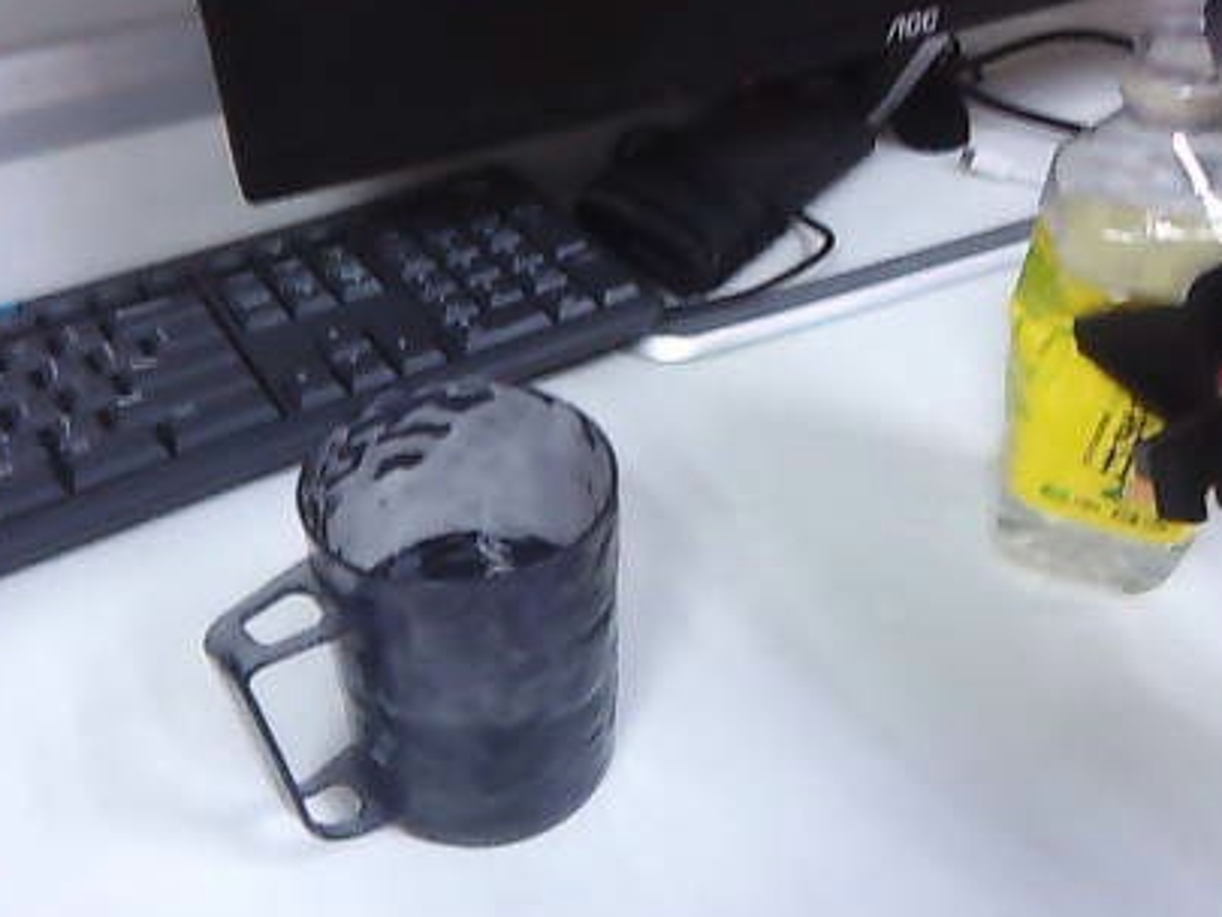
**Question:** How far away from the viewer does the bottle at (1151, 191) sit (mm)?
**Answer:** Roughly 358 millimetres from the viewpoint.

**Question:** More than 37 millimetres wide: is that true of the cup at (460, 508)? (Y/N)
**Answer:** Y

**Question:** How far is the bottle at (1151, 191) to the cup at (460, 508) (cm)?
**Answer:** My estimate is 20.2 centimetres.

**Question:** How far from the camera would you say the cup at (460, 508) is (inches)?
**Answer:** Close to 15.0 inches.

